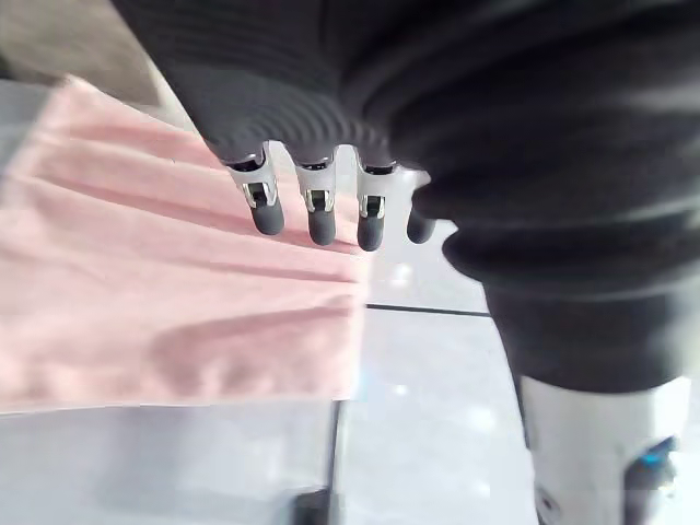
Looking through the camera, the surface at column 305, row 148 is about 99 millimeters away.
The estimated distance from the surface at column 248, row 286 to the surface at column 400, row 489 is 304 millimeters.
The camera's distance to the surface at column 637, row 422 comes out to 47 millimeters.
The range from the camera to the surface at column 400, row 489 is 399 millimeters.
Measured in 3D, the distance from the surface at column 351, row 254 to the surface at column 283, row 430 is 211 millimeters.
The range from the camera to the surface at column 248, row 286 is 328 millimeters.
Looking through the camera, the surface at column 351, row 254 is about 364 millimeters away.
